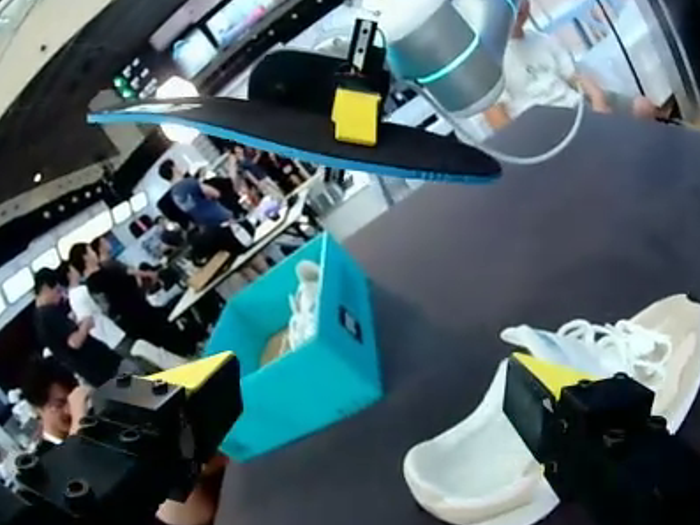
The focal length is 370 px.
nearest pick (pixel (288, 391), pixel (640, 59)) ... pixel (288, 391)
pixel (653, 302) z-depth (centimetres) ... 29.7
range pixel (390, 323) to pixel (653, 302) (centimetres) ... 41.1
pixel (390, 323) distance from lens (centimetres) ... 62.0
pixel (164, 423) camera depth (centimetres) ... 6.8
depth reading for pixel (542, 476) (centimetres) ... 20.0
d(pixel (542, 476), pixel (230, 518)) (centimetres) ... 48.0
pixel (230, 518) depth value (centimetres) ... 45.9
